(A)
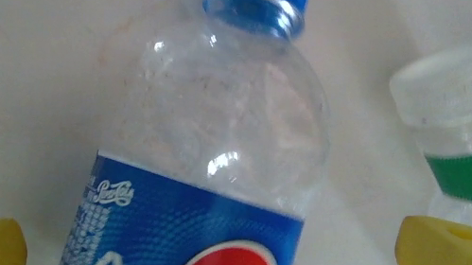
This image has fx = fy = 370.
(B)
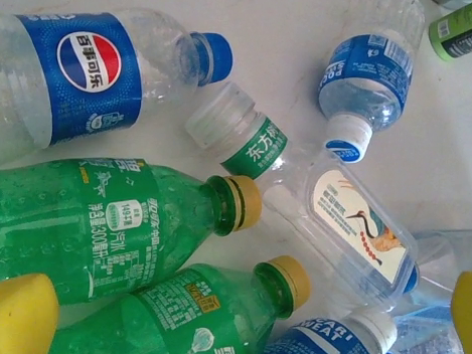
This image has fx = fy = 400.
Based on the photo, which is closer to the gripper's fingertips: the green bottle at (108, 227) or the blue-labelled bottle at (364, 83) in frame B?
The green bottle.
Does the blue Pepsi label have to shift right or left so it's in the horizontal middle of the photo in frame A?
Right.
